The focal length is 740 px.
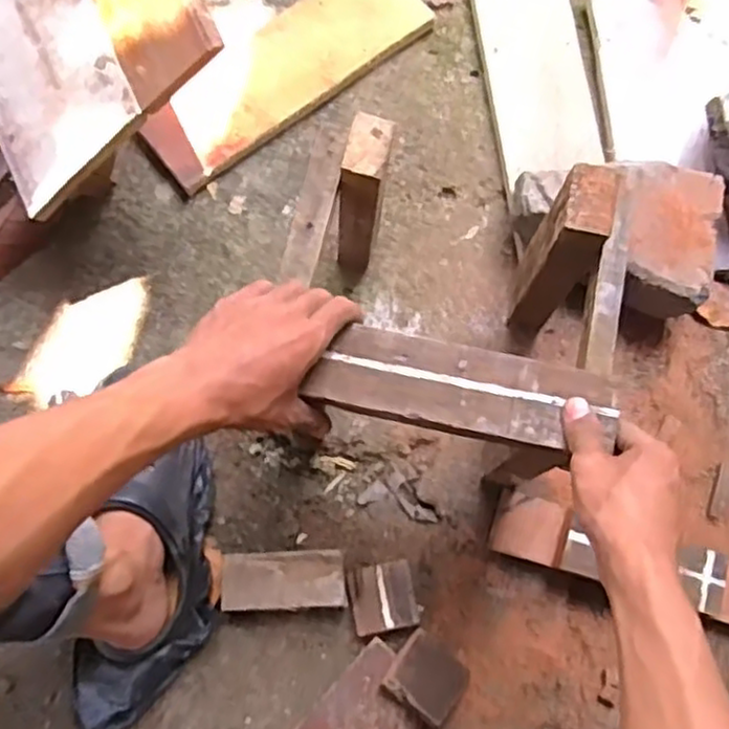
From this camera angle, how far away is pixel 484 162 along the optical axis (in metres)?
0.836

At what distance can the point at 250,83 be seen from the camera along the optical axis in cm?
82.2

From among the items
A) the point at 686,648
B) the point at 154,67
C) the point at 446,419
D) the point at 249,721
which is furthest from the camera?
the point at 249,721

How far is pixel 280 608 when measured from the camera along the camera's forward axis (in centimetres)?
69.8

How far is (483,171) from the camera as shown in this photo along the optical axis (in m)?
0.834

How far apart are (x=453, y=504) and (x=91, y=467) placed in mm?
449

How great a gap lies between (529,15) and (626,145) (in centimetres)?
19.1

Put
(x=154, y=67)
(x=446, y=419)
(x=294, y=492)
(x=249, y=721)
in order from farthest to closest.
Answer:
1. (x=294, y=492)
2. (x=249, y=721)
3. (x=154, y=67)
4. (x=446, y=419)

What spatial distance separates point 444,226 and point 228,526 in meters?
0.393

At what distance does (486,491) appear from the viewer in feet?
2.423

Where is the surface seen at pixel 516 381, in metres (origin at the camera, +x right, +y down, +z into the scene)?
(0.108, 0.012, 0.525)

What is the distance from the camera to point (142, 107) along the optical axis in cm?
58.5

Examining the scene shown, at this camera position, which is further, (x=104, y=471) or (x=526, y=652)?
(x=526, y=652)

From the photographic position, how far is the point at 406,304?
2.599 ft

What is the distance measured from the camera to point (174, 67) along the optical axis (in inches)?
22.34

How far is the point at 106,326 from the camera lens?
0.774 metres

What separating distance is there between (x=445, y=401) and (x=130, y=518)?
0.317 m

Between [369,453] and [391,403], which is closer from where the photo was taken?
[391,403]

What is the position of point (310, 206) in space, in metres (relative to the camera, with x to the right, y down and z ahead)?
(-0.044, -0.129, 0.607)

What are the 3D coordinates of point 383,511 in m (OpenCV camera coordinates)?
(0.020, 0.149, 0.752)

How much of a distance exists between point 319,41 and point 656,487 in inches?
24.95

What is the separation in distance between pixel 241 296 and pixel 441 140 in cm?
42.8

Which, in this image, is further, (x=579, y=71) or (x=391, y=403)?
(x=579, y=71)
